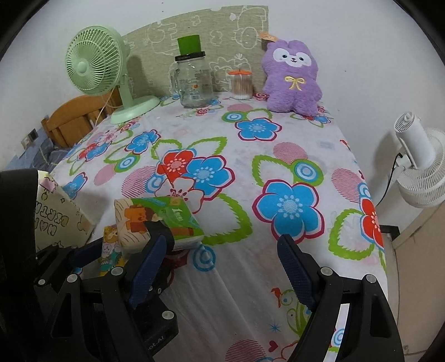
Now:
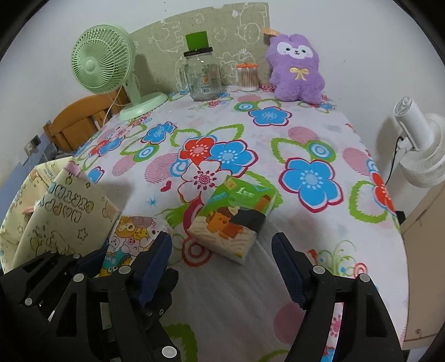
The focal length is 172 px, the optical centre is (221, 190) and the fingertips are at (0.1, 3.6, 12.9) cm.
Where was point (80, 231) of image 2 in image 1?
[56, 243]
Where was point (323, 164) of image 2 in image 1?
[307, 188]
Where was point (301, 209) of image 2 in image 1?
[271, 242]
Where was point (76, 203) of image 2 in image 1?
[52, 218]
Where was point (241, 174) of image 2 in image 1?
[213, 196]
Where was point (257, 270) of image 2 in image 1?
[213, 303]
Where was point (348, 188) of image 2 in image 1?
[332, 218]
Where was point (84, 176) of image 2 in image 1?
[59, 191]
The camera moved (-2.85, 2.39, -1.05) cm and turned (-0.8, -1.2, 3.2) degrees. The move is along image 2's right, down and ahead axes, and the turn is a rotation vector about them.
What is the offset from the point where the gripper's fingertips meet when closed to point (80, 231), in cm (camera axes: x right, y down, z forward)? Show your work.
In image 1: (56, 243)
Lens distortion: too large to triangulate
Estimated depth: about 12.6 cm
Right of the camera: about -14.2 cm
Down from the camera: about 4.1 cm
From the fingertips = (right, down, depth) - fingertips = (-14.2, 4.1, 12.6) - (0.1, 3.6, 12.9) = (-14.3, 0.5, -0.3) cm
Is that point where the fingertips would close? no
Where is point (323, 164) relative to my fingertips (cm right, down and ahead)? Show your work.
In image 1: (307, 188)
Lens distortion: too large to triangulate
Estimated depth: about 19.7 cm
Right of the camera: about 13.6 cm
Down from the camera: about -3.5 cm
From the fingertips = (right, down, depth) - fingertips = (13.6, -3.5, 19.7) - (0.1, 3.6, 12.9) = (13.5, -7.1, 6.8) cm
Is that point where the fingertips would close? no
